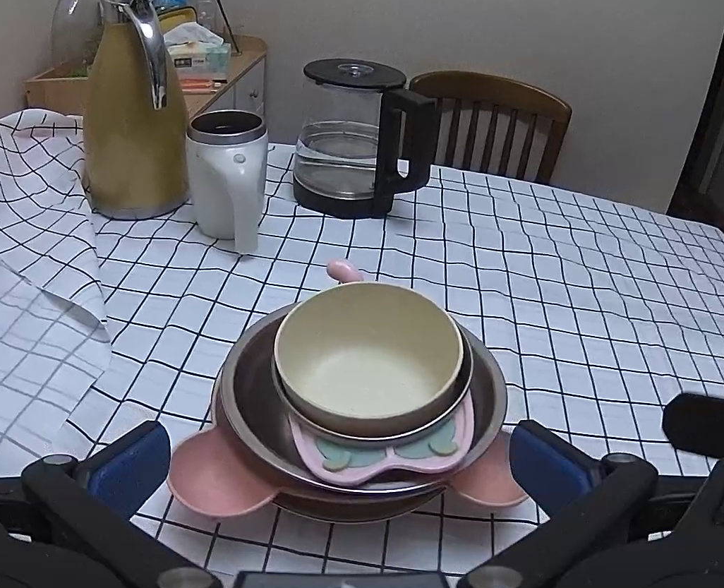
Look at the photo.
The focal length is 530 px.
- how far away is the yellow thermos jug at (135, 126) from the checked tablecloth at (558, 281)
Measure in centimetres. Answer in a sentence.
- It comes to 53 centimeters.
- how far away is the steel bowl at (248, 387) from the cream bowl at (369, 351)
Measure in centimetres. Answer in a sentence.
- It comes to 8 centimeters.
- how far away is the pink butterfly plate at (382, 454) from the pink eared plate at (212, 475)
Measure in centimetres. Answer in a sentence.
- It comes to 11 centimeters.
